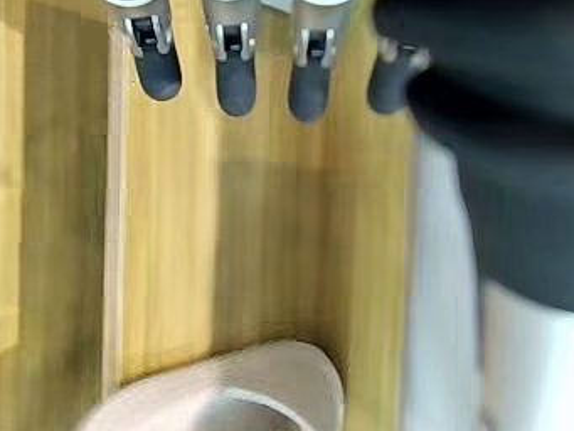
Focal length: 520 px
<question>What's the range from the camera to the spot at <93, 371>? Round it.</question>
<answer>0.47 m.</answer>
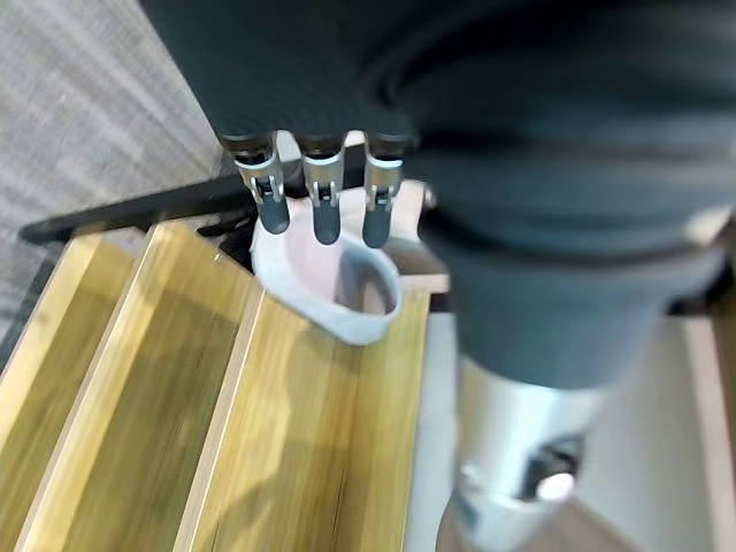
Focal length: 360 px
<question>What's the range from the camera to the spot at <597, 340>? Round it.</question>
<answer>0.08 m.</answer>
